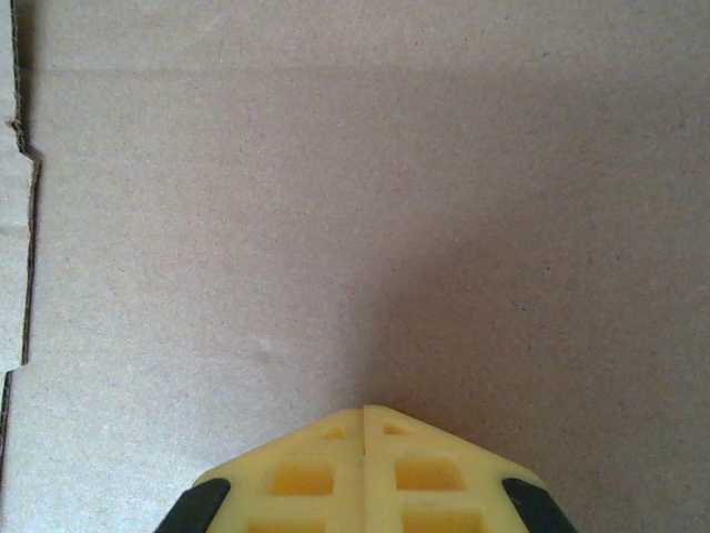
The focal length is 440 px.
<question>How much distance separates the camera from the spot at pixel (306, 184)?
[1] 20.1 centimeters
[2] 9.8 centimeters</question>
<answer>[2]</answer>
<question>please estimate depth for the spot at pixel (149, 123)
[1] 10.8 centimeters
[2] 1.3 centimeters
[3] 5.3 centimeters
[4] 2.6 centimeters</question>
<answer>[1]</answer>
<question>What's the 3D distance the spot at pixel (486, 148) to the spot at pixel (152, 415)?
[1] 6.0 centimeters
[2] 10.0 centimeters</question>
<answer>[2]</answer>
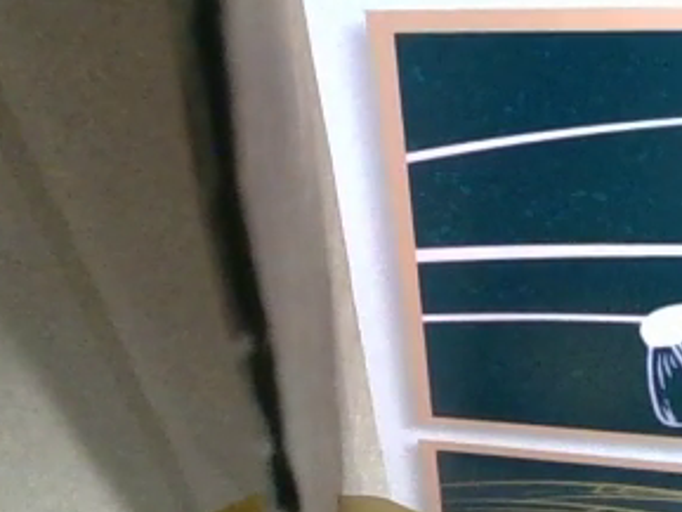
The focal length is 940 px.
<question>How much distance separates the camera from the spot at pixel (517, 390)?
[1] 28.3 centimeters
[2] 119.5 centimeters
[3] 13.8 centimeters
[4] 58.1 centimeters</question>
<answer>[4]</answer>
<question>please estimate depth for the spot at pixel (503, 95)
[1] 91.4 centimeters
[2] 60.9 centimeters
[3] 137.1 centimeters
[4] 40.6 centimeters</question>
<answer>[4]</answer>
<question>What's the 3D distance the spot at pixel (522, 298) to the spot at pixel (517, 390)?
[1] 5.0 centimeters
[2] 9.2 centimeters
[3] 2.7 centimeters
[4] 1.5 centimeters</question>
<answer>[2]</answer>
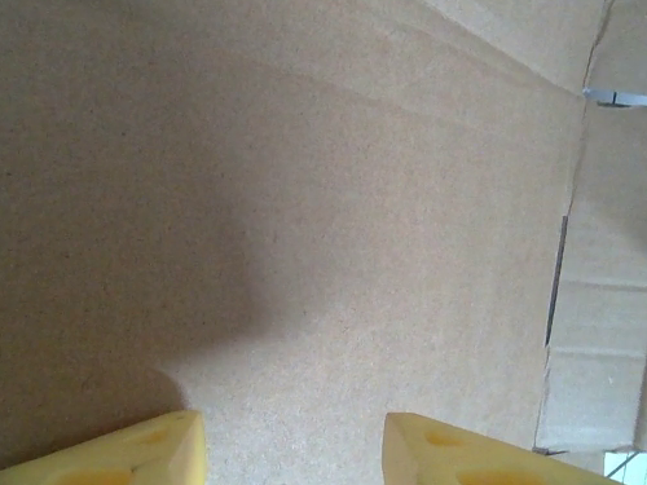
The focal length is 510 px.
<question>How much distance separates the camera from the spot at pixel (330, 139)?
[1] 17.2 centimeters
[2] 5.2 centimeters
[3] 7.7 centimeters
[4] 11.5 centimeters</question>
<answer>[4]</answer>
<question>please estimate depth for the spot at pixel (177, 75)
[1] 4.4 centimeters
[2] 2.3 centimeters
[3] 8.5 centimeters</question>
<answer>[3]</answer>
<question>What's the 3D distance the spot at pixel (298, 289) to the spot at pixel (330, 139)?
[1] 1.7 centimeters
[2] 3.4 centimeters</question>
<answer>[2]</answer>
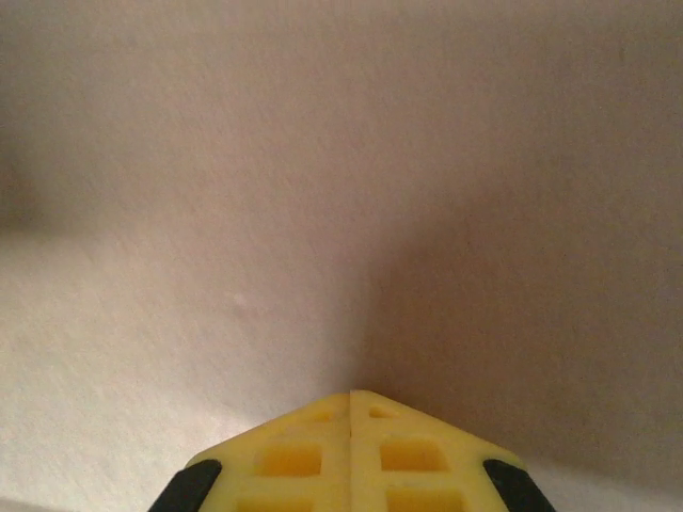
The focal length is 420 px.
<question>How much distance separates the camera from the spot at pixel (153, 164)?
[1] 20.6 centimeters
[2] 10.6 centimeters</question>
<answer>[2]</answer>
<question>please estimate depth for the spot at pixel (415, 246)
[1] 15.5 centimeters
[2] 9.2 centimeters</question>
<answer>[2]</answer>
<question>What's the 3D distance the spot at pixel (217, 207) to the spot at pixel (153, 164)?
[1] 1.0 centimeters
[2] 2.1 centimeters</question>
<answer>[2]</answer>
